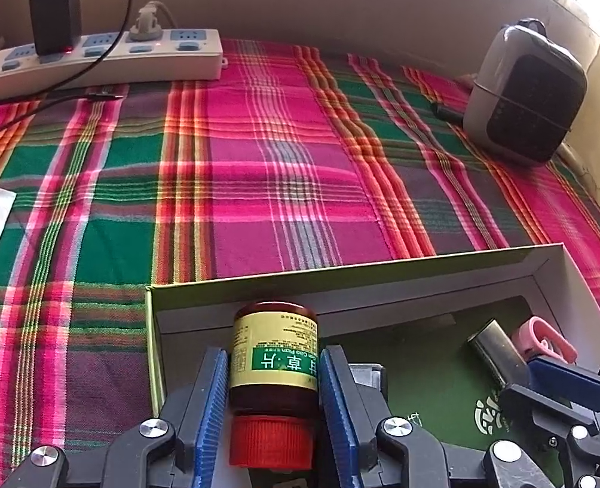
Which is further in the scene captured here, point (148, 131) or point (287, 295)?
point (148, 131)

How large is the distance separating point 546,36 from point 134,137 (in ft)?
1.32

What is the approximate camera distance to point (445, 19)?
40.6 cm

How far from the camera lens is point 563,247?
0.20 meters

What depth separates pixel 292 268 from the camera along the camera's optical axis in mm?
181

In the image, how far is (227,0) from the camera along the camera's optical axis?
376mm

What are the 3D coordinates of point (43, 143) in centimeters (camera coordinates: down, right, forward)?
(-7.2, -17.3, 20.2)

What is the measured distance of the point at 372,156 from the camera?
0.873 ft

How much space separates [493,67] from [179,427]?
1.157 ft

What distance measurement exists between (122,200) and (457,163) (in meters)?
0.26

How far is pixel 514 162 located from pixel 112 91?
1.272 feet

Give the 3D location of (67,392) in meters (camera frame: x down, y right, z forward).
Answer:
(0.058, -0.091, 0.116)

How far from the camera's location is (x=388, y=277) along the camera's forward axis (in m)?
0.15

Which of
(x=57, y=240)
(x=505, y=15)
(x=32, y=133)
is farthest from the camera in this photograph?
(x=505, y=15)

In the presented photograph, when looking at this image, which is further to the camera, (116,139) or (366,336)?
(116,139)

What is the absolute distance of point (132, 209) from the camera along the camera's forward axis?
7.07 inches

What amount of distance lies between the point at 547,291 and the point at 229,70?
32.0cm

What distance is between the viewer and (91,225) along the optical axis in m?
0.17

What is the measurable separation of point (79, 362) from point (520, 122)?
38.5 cm

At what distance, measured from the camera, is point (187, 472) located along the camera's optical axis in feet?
0.21

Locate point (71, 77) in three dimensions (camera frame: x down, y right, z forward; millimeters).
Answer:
(-141, -184, 238)

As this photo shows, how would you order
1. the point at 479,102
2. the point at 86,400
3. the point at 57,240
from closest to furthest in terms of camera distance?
the point at 86,400 < the point at 57,240 < the point at 479,102

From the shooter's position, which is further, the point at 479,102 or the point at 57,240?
the point at 479,102
